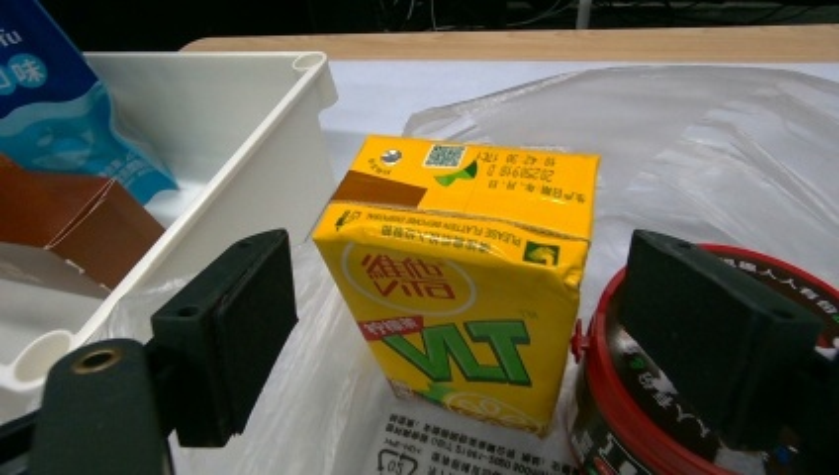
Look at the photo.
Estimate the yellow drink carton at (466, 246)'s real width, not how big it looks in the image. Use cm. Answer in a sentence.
The yellow drink carton at (466, 246) has a width of 6.1 centimetres.
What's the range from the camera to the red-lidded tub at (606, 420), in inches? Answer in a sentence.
In camera coordinates, the red-lidded tub at (606, 420) has a depth of 4.4 inches.
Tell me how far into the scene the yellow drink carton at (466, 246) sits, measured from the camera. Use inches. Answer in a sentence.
Measured from the camera, the yellow drink carton at (466, 246) is 3.6 inches away.
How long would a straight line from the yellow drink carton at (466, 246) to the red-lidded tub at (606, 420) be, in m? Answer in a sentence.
Between the yellow drink carton at (466, 246) and the red-lidded tub at (606, 420), the distance is 0.063 metres.
